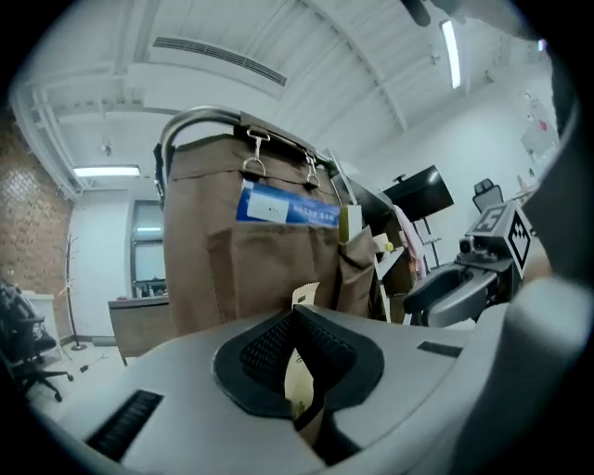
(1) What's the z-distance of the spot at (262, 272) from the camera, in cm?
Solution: 10.3 cm
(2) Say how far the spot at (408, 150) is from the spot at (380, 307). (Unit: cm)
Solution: 381.6 cm
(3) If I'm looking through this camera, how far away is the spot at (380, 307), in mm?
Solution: 227 mm
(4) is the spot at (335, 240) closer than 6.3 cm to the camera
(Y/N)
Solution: N
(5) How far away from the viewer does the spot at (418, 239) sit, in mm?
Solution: 902 mm
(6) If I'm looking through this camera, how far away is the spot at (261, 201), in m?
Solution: 0.123 m
